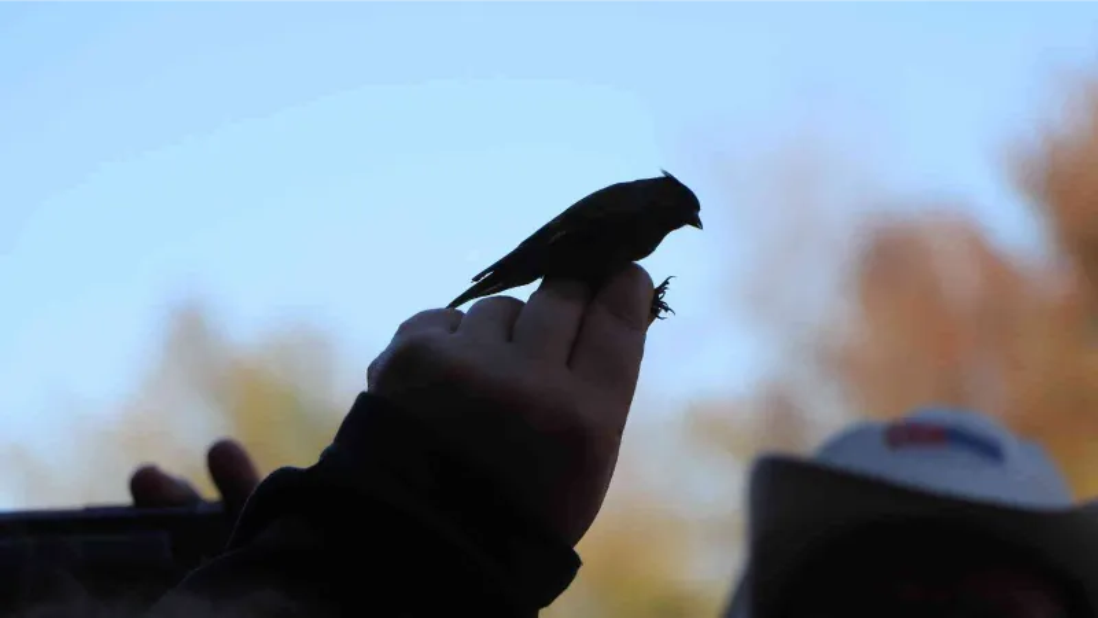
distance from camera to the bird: 33.7 in
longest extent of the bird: 4.6 in
